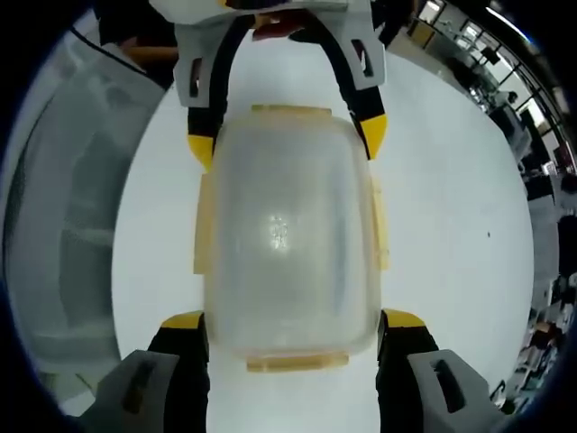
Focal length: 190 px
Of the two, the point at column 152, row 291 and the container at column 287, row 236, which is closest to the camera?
container at column 287, row 236
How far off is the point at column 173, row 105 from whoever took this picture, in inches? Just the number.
8.1
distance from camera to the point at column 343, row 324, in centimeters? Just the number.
10.5
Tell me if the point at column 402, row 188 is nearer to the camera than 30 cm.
yes
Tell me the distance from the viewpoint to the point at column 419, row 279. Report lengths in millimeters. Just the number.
180
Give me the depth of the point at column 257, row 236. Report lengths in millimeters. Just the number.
120
